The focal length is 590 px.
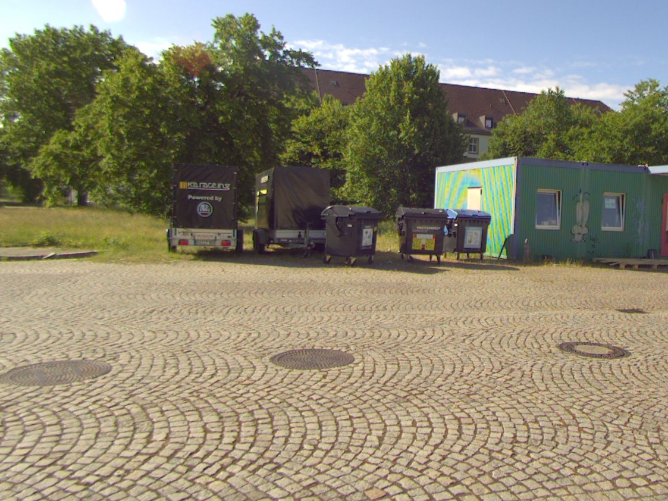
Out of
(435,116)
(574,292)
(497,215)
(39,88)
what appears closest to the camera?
(574,292)

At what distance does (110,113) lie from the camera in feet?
106

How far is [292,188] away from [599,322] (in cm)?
1010

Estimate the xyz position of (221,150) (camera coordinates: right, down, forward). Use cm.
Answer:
(-595, -521, 3270)

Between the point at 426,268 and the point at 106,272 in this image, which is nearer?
the point at 106,272

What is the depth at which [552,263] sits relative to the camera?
51.8ft

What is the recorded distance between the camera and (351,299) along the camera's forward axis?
9773 mm

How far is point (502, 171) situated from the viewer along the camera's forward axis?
679 inches

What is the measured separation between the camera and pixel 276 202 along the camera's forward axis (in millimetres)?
16293

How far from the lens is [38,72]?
5645 centimetres

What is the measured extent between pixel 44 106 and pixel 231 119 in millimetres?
30590

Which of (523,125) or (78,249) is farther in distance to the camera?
(523,125)

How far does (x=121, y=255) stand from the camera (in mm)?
15658

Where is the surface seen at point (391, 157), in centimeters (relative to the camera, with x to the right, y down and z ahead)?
(411, -632, 4103)

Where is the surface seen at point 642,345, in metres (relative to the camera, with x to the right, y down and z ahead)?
(3.61, 1.08, 6.47)

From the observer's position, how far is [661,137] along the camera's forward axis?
127ft

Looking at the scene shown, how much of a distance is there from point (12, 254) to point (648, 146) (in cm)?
3836

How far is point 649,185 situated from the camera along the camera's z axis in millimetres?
17979

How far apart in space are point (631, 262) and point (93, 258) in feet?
46.3

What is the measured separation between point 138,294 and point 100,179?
32.8 metres

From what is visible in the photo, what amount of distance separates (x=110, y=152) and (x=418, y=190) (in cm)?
1971

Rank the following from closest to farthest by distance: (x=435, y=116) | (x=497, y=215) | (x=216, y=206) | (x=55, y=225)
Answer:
(x=216, y=206) → (x=497, y=215) → (x=55, y=225) → (x=435, y=116)
